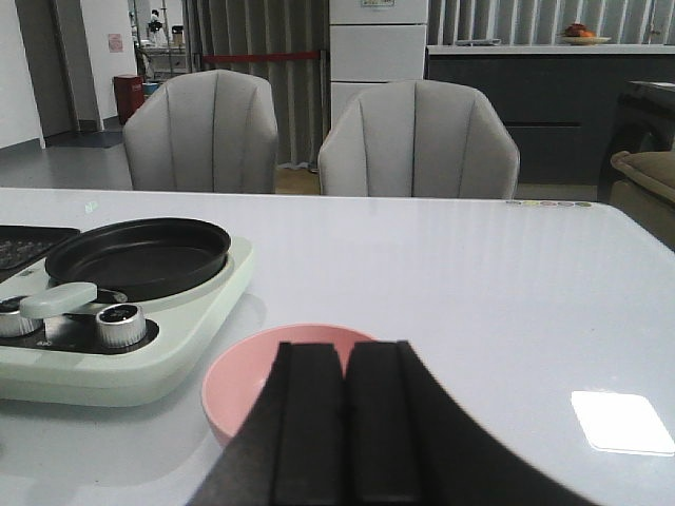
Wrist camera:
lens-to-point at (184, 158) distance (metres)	1.65
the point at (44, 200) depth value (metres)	0.90
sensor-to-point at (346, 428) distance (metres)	0.09
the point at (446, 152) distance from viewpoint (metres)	1.29
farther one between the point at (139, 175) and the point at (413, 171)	point at (139, 175)
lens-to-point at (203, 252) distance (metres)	0.55
